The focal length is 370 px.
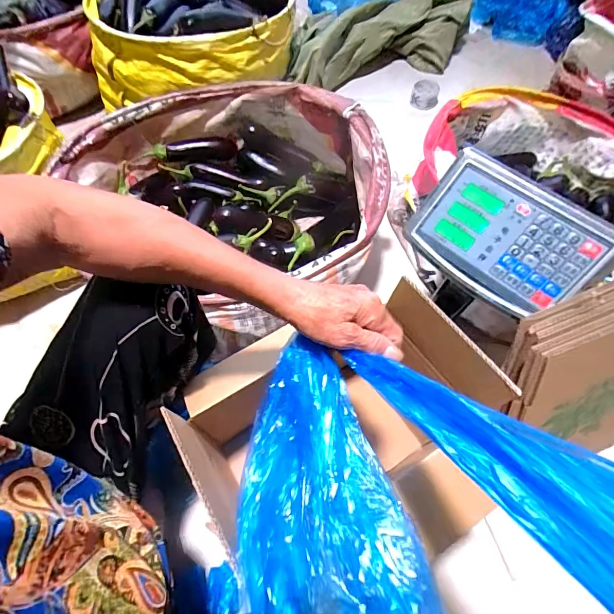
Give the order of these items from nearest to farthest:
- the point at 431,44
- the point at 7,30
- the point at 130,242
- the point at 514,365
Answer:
the point at 130,242
the point at 514,365
the point at 7,30
the point at 431,44

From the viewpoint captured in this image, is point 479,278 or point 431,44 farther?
point 431,44

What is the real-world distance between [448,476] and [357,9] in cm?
125.1

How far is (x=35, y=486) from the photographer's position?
0.306m

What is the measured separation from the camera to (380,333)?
0.359m

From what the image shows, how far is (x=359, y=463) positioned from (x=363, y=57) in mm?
1273

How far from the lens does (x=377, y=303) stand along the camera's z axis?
344mm

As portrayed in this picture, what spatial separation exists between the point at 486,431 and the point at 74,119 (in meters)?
1.345

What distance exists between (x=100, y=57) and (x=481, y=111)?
3.065ft

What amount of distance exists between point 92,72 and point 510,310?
3.818ft

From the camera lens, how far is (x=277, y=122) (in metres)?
0.860

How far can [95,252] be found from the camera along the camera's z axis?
28.7 cm

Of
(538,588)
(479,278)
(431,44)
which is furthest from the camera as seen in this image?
(431,44)

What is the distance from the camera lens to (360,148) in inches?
27.82

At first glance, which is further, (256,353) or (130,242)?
(256,353)

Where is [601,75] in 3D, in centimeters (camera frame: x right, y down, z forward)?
(75.3, -59.8, 96.4)

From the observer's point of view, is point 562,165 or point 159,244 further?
point 562,165

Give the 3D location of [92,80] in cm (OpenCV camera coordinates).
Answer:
(-60.8, -64.2, 97.0)

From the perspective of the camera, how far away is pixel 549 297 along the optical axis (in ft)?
1.664

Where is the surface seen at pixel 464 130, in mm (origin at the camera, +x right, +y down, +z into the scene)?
(383, -436, 907)

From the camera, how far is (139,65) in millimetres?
789

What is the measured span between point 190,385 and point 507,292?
1.489ft

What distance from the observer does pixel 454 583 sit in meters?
0.657
